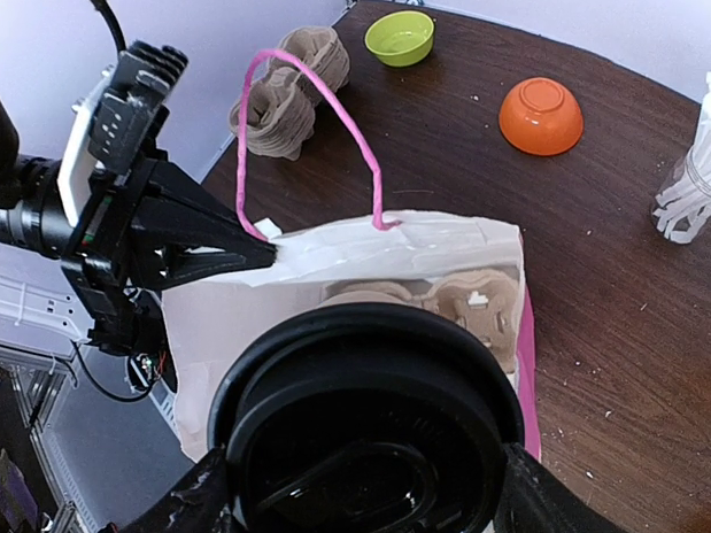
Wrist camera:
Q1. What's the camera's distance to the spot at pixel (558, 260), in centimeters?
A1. 40.6 centimeters.

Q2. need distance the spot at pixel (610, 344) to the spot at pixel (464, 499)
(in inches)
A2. 14.6 inches.

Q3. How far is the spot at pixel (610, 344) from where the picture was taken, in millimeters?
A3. 356 millimeters.

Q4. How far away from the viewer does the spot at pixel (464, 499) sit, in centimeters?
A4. 8.4 centimeters.

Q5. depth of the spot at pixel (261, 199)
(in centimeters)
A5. 59.4 centimeters.

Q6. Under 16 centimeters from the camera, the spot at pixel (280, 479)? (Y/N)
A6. Y.

